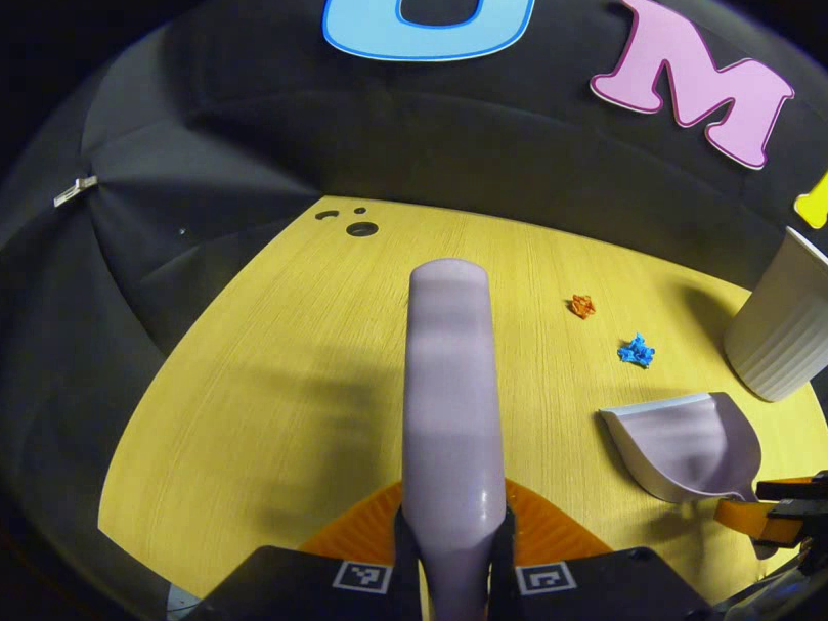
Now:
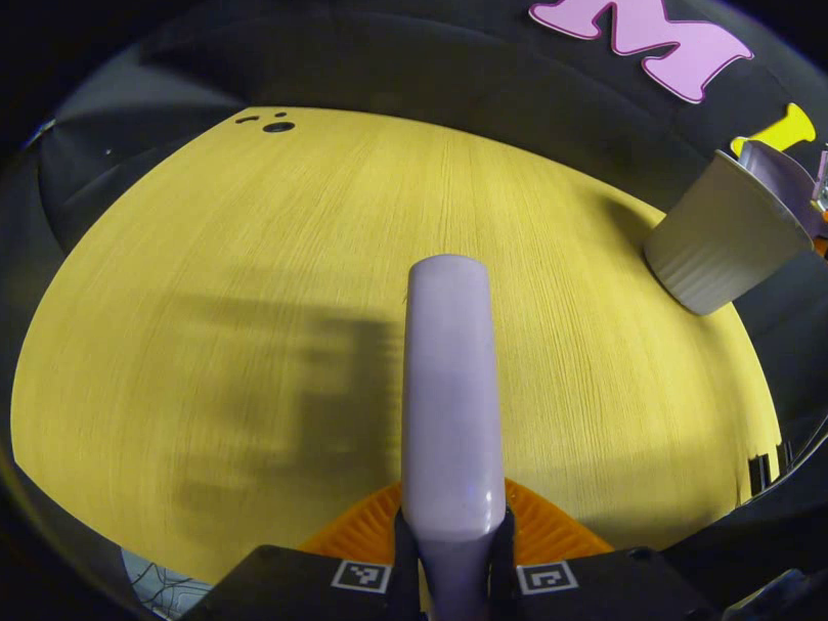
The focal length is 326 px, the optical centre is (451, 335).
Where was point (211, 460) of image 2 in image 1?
hidden
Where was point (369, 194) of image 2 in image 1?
hidden
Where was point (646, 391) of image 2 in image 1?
hidden
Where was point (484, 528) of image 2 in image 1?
on the gripper
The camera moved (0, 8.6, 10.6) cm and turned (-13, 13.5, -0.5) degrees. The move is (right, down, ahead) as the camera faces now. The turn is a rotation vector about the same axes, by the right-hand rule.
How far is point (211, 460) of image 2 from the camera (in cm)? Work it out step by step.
Match in image 1: hidden, so can't triangulate
Depth by eye ≈ 16.3 cm
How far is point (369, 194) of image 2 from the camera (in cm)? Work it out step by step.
Match in image 1: hidden, so can't triangulate
Depth by eye ≈ 35.2 cm
